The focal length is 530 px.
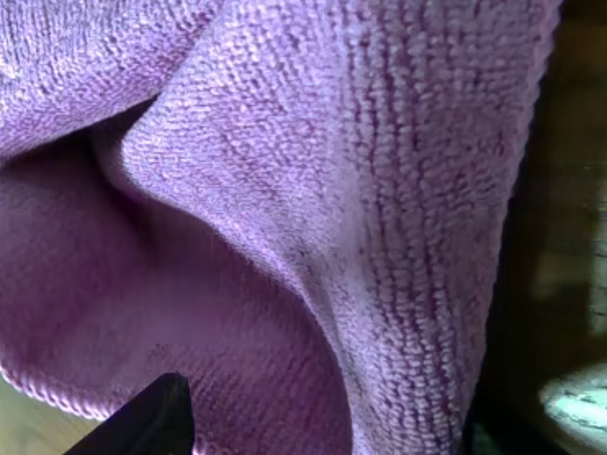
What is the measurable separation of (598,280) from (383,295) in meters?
0.03

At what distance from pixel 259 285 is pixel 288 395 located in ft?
0.08

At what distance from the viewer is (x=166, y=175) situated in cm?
10.8

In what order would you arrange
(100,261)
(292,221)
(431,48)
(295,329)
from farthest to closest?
1. (100,261)
2. (295,329)
3. (292,221)
4. (431,48)

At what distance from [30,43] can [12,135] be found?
0.02 metres

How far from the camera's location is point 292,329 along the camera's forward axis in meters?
0.11

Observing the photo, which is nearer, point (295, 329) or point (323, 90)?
point (323, 90)

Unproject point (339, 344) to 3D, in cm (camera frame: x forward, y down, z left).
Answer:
(8.1, 1.8, -0.6)

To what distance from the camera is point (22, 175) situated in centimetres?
14.2

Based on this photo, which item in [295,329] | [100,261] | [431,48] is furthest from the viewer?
[100,261]

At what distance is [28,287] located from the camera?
0.12 metres

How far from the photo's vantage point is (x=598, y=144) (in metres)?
0.07

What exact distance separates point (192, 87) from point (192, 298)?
58mm

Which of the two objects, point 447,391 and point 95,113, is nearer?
point 447,391

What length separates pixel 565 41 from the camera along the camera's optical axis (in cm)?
6.7

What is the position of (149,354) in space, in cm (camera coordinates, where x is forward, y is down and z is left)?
(11.6, 2.7, 3.3)

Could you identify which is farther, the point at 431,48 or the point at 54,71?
the point at 54,71

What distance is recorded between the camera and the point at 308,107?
0.231 ft

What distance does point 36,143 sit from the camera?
0.13m

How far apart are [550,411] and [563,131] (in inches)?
1.73

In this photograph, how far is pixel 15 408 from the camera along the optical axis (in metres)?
0.35

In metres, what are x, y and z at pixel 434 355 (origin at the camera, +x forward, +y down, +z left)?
(0.070, 0.017, -0.017)
